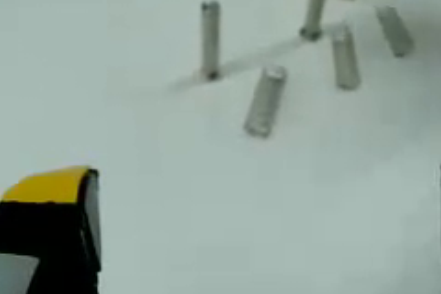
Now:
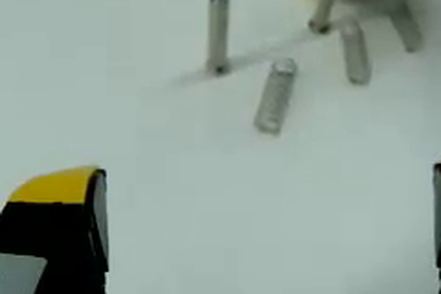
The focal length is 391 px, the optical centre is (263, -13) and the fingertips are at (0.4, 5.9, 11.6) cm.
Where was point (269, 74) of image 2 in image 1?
[259, 80]
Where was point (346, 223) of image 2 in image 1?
[334, 223]
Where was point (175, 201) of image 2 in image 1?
[168, 203]
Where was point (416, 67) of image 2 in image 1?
[405, 71]
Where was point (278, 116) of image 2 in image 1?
[268, 120]
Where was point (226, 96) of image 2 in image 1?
[218, 101]
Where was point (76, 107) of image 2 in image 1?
[72, 113]
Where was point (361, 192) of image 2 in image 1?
[348, 193]
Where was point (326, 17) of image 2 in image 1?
[316, 24]
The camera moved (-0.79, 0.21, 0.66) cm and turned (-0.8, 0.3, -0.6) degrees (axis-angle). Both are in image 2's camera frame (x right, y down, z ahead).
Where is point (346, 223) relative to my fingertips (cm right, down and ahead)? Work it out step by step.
Match in image 1: (334, 223)
Lens distortion: too large to triangulate
Depth ≈ 16.7 cm
Right of the camera ≈ 4.2 cm
Down from the camera ≈ 11.8 cm
Offset = (right, down, depth) - fingertips = (4.2, 11.8, 16.7) - (0.4, 5.9, 11.6) = (3.8, 5.9, 5.1) cm
Would the fingertips close on that exact spot? no
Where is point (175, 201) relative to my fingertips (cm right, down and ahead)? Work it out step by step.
Match in image 1: (168, 203)
Lens distortion: too large to triangulate
Depth ≈ 17.0 cm
Right of the camera ≈ -4.4 cm
Down from the camera ≈ 10.6 cm
Offset = (right, down, depth) - fingertips = (-4.4, 10.6, 17.0) - (0.4, 5.9, 11.6) = (-4.8, 4.7, 5.4) cm
Would the fingertips close on that exact spot? no
